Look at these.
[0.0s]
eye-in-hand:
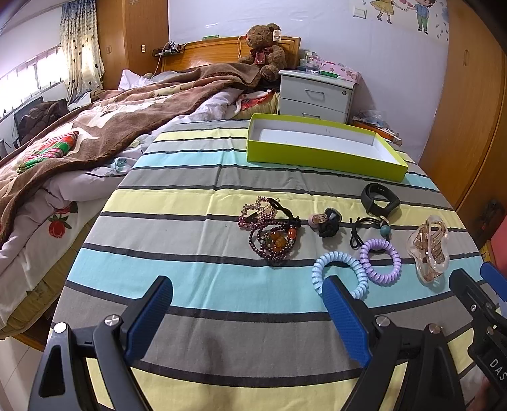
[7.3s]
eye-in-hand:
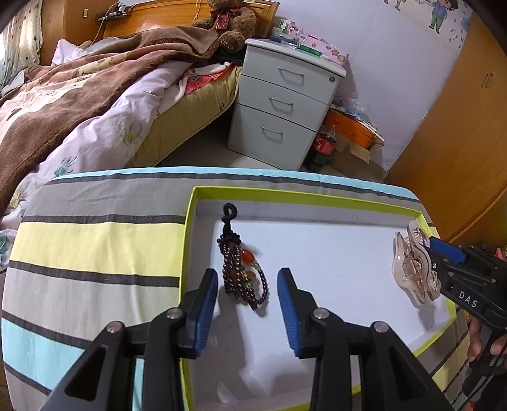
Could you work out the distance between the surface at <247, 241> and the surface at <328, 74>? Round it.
about 74 cm
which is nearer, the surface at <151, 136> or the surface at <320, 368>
the surface at <320, 368>
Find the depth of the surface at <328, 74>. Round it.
about 61 cm
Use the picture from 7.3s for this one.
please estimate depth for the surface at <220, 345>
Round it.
about 10 cm
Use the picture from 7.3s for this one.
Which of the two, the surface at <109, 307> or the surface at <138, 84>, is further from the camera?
the surface at <138, 84>
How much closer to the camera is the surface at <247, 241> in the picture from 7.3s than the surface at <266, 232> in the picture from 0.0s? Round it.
4 cm
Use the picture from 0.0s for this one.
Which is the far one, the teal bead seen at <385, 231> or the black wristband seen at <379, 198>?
the black wristband
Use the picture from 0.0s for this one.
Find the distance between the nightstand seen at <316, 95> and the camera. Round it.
about 92 cm
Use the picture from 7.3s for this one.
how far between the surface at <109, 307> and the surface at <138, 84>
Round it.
about 51 cm
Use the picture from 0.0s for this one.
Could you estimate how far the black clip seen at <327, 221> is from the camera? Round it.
about 19 cm
